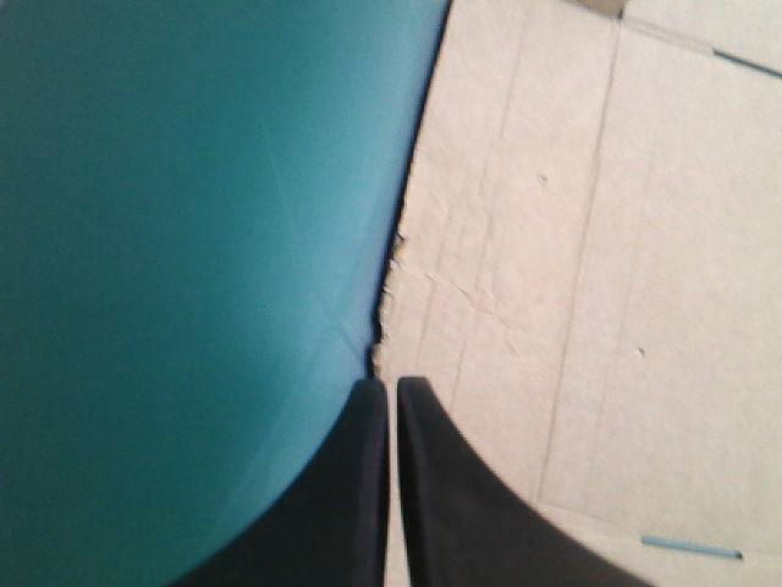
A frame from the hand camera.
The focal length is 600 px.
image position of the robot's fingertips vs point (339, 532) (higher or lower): higher
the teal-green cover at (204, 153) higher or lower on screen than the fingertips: higher
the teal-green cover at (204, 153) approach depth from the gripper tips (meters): 0.191
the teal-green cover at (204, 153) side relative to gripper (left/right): left
